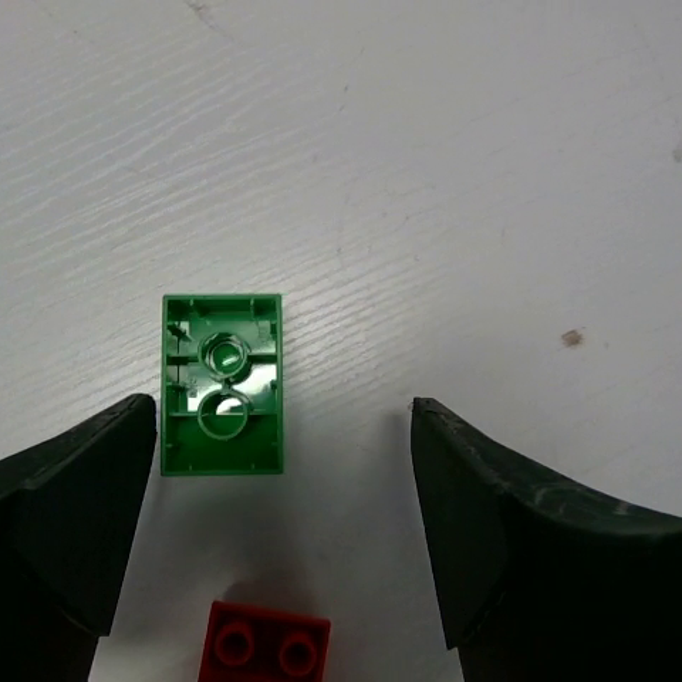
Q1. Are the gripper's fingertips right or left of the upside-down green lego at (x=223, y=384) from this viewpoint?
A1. right

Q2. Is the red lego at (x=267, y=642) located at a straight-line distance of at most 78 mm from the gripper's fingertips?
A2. yes

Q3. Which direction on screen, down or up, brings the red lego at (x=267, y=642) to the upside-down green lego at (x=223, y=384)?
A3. up

